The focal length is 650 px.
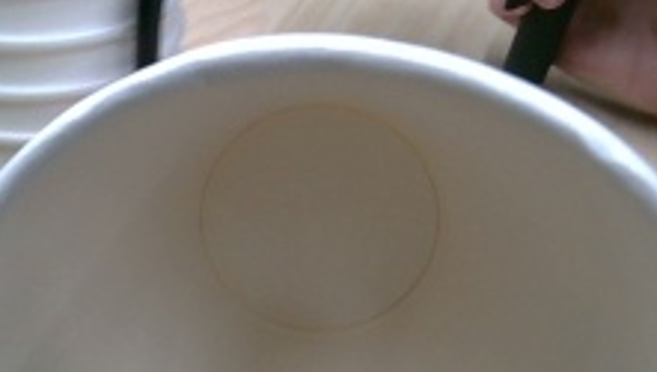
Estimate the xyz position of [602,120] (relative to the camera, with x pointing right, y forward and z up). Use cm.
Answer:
(14.5, 38.5, 3.4)

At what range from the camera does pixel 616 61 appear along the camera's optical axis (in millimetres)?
362

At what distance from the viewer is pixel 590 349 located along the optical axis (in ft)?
0.267

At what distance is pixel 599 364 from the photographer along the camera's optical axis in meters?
0.080

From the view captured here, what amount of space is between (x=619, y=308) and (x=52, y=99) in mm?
133

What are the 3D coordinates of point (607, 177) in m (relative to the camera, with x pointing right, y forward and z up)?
(0.024, 0.061, 0.001)

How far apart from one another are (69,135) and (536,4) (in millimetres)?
308

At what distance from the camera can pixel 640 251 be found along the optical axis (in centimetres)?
6.8

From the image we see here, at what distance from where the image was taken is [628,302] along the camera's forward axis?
0.243 feet

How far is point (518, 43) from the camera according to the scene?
35.4 cm

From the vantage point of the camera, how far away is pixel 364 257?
126 mm

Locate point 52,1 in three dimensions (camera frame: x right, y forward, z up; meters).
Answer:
(-0.062, 0.141, 0.042)

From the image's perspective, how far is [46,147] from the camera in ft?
0.191

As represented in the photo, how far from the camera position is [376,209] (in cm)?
12.1
